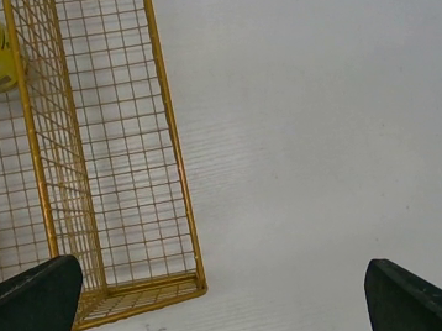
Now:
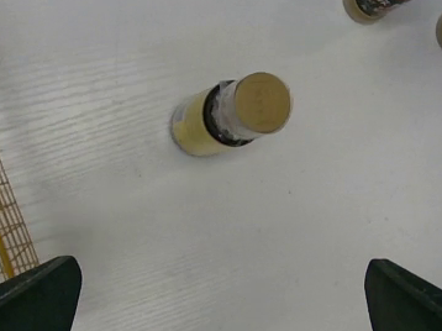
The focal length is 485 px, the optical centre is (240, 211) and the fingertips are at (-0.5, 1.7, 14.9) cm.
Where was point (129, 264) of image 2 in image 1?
[258, 255]
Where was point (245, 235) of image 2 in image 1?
[363, 242]
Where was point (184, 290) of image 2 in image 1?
[304, 286]
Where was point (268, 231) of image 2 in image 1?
[385, 241]
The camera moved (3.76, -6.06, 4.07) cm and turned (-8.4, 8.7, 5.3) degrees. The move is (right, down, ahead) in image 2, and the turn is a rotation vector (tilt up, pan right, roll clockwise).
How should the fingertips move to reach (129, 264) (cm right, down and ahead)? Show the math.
In image 1: (258, 255)
Lens distortion: small
Without the rotation = (258, 255) rotated by (8.4, -8.7, -5.3) degrees = (185, 185)
Parallax in y = 185 - 264 = -79 px
Pixels from centre = 185 - 211 = -26 px
Depth = (focal length × move down - pixels from centre × move ahead) / parallax = (485 × (-6.06) - (-26) × 4.07) / (-79) = (-2939.1 - (-105.82)) / (-79) = -2833.28 / (-79) = 35.9 cm
Right of the camera = (x - centre x) × depth / focal length = (129 - 240) × 35.9 / 485 = -8.2 cm
Down from the camera = (y - centre y) × depth / focal length = (264 - 211) × 35.9 / 485 = 3.9 cm
From the fingertips = (right, down, depth) - fingertips = (-8.2, 3.9, 35.9) - (-0.5, 1.7, 14.9) = (-7.7, 2.2, 21.0) cm
Is that point where the fingertips would close? no
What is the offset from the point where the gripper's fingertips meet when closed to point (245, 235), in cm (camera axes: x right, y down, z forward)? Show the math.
In image 1: (363, 242)
Lens distortion: small
Without the rotation = (363, 242) rotated by (8.4, -8.7, -5.3) degrees = (286, 163)
Parallax in y = 163 - 235 = -72 px
Pixels from centre = 163 - 211 = -48 px
Depth = (focal length × move down - pixels from centre × move ahead) / parallax = (485 × (-6.06) - (-48) × 4.07) / (-72) = (-2939.1 - (-195.36)) / (-72) = -2743.74 / (-72) = 38.1 cm
Right of the camera = (x - centre x) × depth / focal length = (245 - 240) × 38.1 / 485 = 0.4 cm
Down from the camera = (y - centre y) × depth / focal length = (235 - 211) × 38.1 / 485 = 1.9 cm
From the fingertips = (right, down, depth) - fingertips = (0.4, 1.9, 38.1) - (-0.5, 1.7, 14.9) = (0.9, 0.2, 23.2) cm
Is that point where the fingertips would close? no
